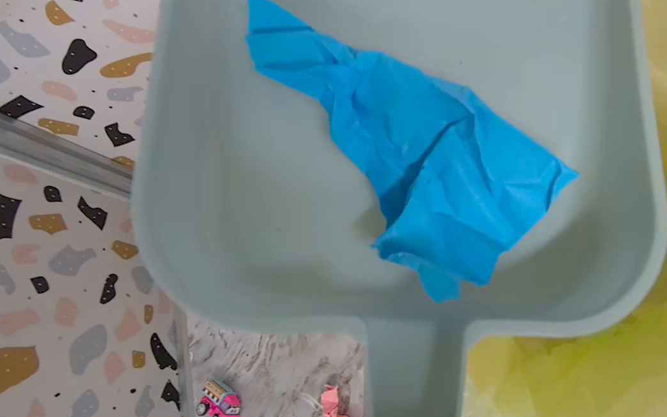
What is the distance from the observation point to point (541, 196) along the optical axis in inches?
4.49

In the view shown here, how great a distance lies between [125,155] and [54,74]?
0.150m

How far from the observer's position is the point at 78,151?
0.633 metres

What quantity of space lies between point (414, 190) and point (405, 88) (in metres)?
0.026

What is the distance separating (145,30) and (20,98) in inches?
6.54

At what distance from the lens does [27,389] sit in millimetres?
508

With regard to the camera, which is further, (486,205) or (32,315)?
(32,315)

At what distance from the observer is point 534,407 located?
0.149 m

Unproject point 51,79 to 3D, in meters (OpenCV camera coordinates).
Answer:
(-0.305, -0.135, 0.539)

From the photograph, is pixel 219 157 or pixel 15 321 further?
pixel 15 321

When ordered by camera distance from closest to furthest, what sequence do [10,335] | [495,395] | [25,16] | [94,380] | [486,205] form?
[486,205], [495,395], [25,16], [10,335], [94,380]

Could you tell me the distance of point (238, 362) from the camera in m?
0.552

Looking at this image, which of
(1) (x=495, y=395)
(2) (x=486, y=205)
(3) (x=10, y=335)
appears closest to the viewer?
(2) (x=486, y=205)

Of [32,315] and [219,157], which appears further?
[32,315]

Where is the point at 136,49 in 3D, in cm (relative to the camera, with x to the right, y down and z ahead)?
(-21.3, -16.7, 52.8)

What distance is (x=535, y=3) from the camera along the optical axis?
0.125 metres

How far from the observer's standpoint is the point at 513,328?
85mm

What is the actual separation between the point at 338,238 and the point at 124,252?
62.0cm

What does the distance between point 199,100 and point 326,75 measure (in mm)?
34

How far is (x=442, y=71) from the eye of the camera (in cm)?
12.5

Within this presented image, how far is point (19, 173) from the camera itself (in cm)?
59.0

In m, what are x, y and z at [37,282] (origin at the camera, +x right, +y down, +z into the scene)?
(-0.330, 0.079, 0.558)
